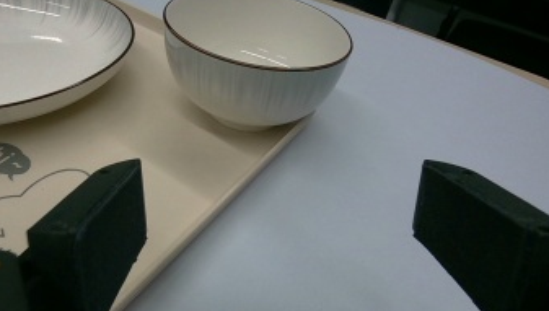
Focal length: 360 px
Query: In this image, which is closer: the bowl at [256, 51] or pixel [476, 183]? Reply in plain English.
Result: The nearer one is pixel [476, 183].
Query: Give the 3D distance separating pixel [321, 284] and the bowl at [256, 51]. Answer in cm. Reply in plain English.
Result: roughly 18.5 centimeters
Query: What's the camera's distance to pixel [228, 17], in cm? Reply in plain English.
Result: About 26.6 centimeters.
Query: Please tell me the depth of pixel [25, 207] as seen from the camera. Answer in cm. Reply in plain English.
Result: It's about 16.5 centimeters away.
